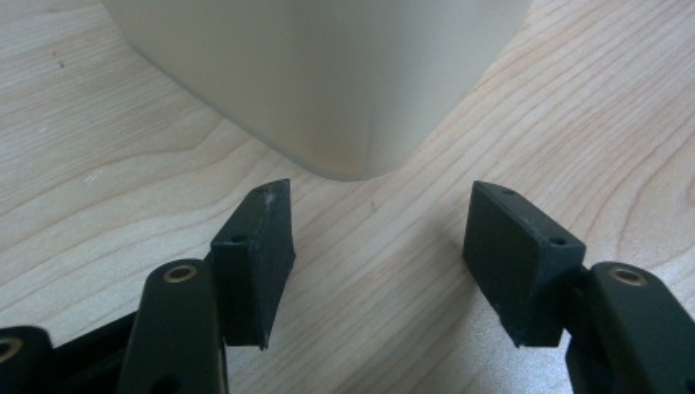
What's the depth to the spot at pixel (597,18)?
Somewhere near 16.0 centimeters.

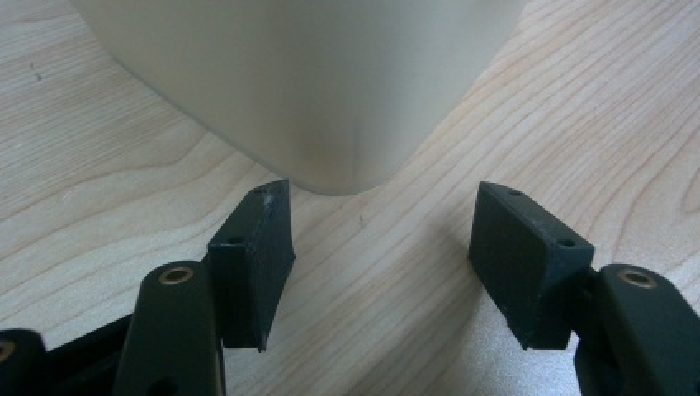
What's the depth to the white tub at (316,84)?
Somewhere near 7.4 centimeters.

